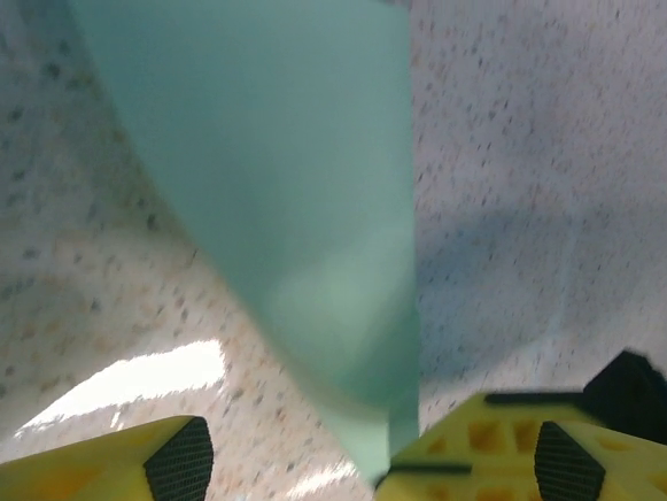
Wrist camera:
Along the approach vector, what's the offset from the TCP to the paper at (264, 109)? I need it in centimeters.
5.6
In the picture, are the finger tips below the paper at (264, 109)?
yes
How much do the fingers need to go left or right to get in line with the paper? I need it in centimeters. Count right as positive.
-2.9
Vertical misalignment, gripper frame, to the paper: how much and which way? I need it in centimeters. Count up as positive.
+5.8
